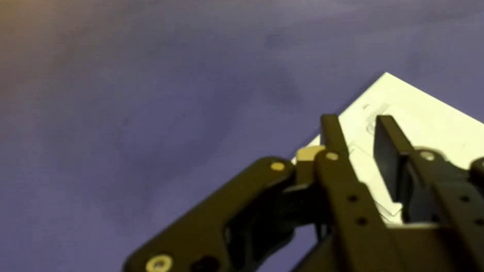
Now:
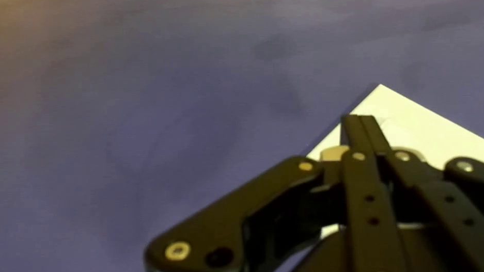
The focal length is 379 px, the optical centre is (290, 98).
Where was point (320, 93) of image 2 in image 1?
[328, 81]
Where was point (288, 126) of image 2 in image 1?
[297, 112]
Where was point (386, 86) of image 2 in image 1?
[392, 74]
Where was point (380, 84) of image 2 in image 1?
[386, 72]
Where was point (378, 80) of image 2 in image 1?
[384, 68]
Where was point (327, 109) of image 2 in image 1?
[333, 97]
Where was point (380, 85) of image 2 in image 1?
[386, 73]
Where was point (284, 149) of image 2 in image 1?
[293, 133]
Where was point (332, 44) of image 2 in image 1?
[340, 34]
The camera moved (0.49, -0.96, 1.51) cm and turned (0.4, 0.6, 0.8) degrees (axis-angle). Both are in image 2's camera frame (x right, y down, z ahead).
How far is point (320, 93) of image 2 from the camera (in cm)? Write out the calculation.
Match in image 1: (328, 81)
Lens distortion: small
Corrected for the turn = (328, 81) rotated by (-0.4, -0.6, -0.8) degrees = (324, 83)
Disparity in y = 83 − 93 = -10 px
Pixels from centre = 83 − 98 = -15 px
Depth = (focal length × move down − pixels from centre × move ahead) ÷ disparity = (379 × (-0.96) − (-15) × 1.51) ÷ (-10) = (-363.84 − (-22.65)) ÷ (-10) = -341.19 ÷ (-10) = 34.1 cm
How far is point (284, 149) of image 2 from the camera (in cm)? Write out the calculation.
Match in image 1: (293, 133)
Lens distortion: small
Corrected for the turn = (293, 133) rotated by (-0.4, -0.6, -0.8) degrees = (290, 136)
Disparity in y = 136 − 149 = -13 px
Pixels from centre = 136 − 98 = 38 px
Depth = (focal length × move down − pixels from centre × move ahead) ÷ disparity = (379 × (-0.96) − 38 × 1.51) ÷ (-13) = (-363.84 − 57.38) ÷ (-13) = -421.22 ÷ (-13) = 32.4 cm
